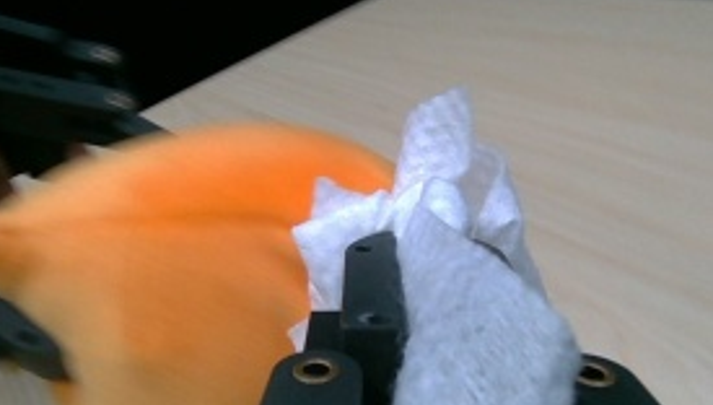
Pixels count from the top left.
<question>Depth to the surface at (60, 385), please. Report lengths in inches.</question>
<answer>5.3 inches</answer>
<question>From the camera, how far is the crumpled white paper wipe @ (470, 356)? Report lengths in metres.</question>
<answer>0.069 metres</answer>
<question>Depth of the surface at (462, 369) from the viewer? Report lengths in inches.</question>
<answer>2.7 inches</answer>
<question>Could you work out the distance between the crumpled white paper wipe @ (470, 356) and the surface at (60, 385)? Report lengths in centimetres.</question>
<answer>11.1 centimetres</answer>
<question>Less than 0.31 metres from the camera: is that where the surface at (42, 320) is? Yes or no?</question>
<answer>yes</answer>
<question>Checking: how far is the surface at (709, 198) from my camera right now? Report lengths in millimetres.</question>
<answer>266 millimetres</answer>
